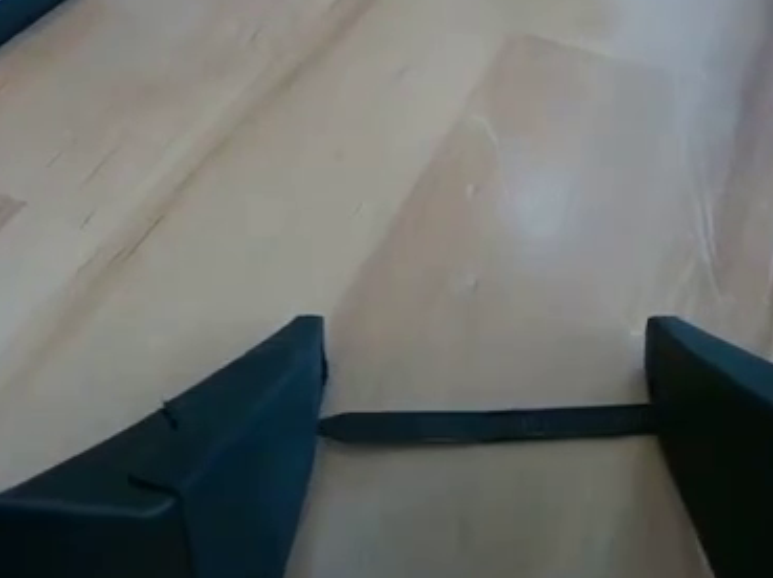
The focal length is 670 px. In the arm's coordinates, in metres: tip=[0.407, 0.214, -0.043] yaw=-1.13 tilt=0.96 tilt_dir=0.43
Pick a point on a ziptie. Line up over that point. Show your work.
Ziptie: at (489, 426)
Going straight down, the gripper lands at: (519, 355)
Gap right in the image ≈ -0.005 m
Gap up in the image ≈ -0.012 m
Image right, in the arm's axes = (cos(yaw), sin(yaw)) = (cos(-1.13), sin(-1.13)) = (0.427, -0.904)
Image up, in the arm's axes = (-sin(yaw), cos(yaw)) = (0.904, 0.427)
Move = gap right × image right + gap up × image up = -0.005 × (0.427, -0.904) + (-0.012) × (0.904, 0.427) = (-0.013, -0.001) m
Target = tip + move = (0.407, 0.214) + (-0.013, -0.001) = (0.394, 0.213) m
Distance to move = √((-0.013)² + (-0.001)²) = 0.013 m
Lined up already (within 0.02 m)? 0.013 < 0.02, so yes
